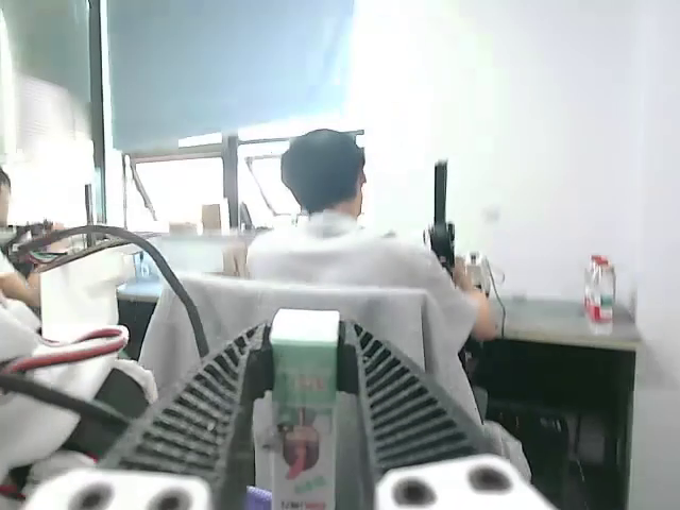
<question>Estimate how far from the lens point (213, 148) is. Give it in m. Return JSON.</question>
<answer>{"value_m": 2.396}</answer>
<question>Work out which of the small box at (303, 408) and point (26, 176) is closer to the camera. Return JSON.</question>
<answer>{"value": "small box at (303, 408)"}</answer>
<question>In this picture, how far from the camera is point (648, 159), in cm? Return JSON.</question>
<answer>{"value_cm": 151.3}</answer>
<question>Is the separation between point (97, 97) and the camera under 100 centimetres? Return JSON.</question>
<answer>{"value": false}</answer>
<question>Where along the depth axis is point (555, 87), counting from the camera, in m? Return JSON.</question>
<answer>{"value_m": 1.683}</answer>
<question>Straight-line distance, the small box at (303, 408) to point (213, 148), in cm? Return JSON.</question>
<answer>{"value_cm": 240.7}</answer>
